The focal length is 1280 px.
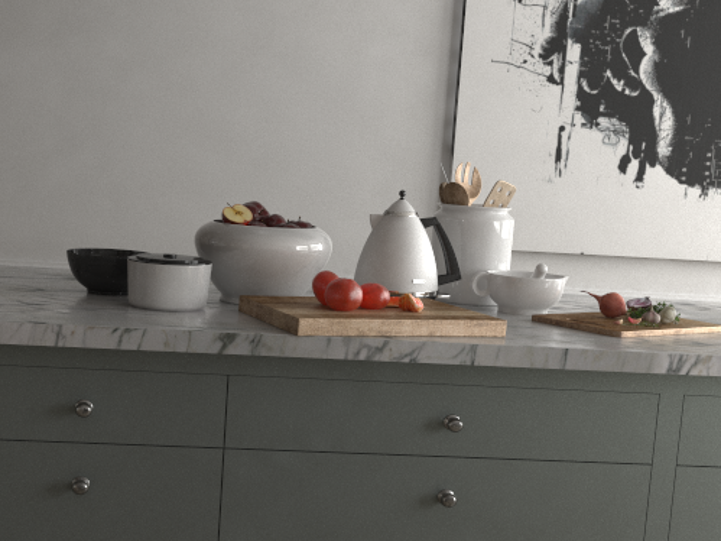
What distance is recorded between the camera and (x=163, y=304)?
2.30 metres

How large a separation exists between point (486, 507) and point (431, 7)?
216 centimetres

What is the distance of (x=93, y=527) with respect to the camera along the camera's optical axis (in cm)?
220

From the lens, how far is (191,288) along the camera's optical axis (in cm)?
232

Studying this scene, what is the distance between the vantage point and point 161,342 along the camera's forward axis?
2.10m

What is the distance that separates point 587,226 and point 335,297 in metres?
2.13

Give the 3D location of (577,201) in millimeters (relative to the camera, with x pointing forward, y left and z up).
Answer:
(4200, -690, 218)

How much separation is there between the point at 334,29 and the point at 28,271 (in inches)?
62.7

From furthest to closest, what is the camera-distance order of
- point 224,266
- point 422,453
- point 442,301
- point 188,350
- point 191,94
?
point 191,94 → point 442,301 → point 224,266 → point 422,453 → point 188,350

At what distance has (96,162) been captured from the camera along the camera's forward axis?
3.96 meters

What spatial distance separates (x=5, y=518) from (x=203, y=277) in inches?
21.9

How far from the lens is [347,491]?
7.46 feet

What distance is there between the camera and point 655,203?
4.25 metres

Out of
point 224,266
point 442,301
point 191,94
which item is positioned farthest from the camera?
point 191,94

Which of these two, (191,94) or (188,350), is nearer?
(188,350)

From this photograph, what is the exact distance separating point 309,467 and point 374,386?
18 centimetres

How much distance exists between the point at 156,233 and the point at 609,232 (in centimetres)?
146

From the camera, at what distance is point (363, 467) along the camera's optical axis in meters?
2.28

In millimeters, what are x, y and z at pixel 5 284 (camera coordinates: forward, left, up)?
(2538, 717, -27)

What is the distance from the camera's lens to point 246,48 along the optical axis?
4.00 meters

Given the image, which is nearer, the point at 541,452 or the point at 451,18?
the point at 541,452

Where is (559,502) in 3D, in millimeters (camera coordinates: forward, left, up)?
(2348, -359, -421)
